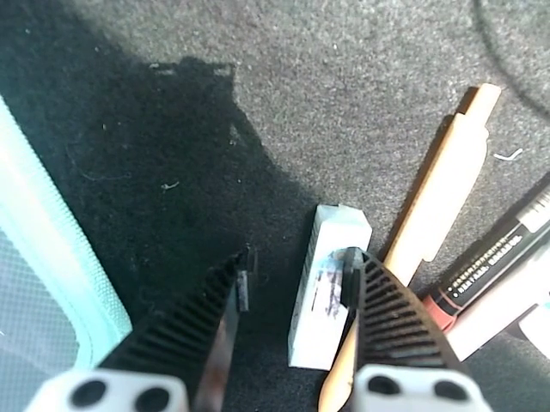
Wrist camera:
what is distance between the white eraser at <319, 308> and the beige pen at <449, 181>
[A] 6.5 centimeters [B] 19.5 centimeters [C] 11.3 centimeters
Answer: A
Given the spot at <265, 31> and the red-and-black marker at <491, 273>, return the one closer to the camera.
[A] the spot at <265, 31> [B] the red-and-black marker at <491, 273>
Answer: A
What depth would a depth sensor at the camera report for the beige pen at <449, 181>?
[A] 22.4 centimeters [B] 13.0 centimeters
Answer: B
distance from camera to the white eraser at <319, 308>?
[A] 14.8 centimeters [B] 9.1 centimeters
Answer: A
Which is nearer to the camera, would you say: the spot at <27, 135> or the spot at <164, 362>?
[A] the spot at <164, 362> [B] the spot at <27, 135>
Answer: A
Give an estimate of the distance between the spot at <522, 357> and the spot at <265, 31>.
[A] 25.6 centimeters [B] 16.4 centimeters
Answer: B
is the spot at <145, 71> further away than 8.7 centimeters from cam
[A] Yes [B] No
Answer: A
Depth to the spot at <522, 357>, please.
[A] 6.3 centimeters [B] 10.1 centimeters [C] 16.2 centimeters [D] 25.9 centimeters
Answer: C
